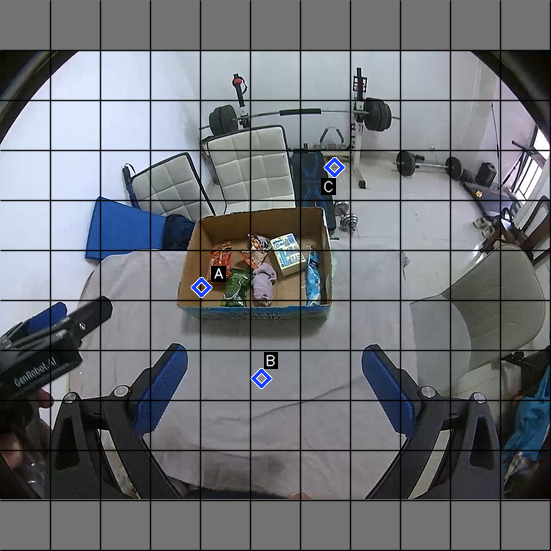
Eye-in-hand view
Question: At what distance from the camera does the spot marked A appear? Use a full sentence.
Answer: The camera depth at the spot marked A is 53.8 cm.

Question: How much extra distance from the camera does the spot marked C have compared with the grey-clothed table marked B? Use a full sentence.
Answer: Relative to the camera, the spot marked C is deeper than the grey-clothed table marked B by 133.6 cm.

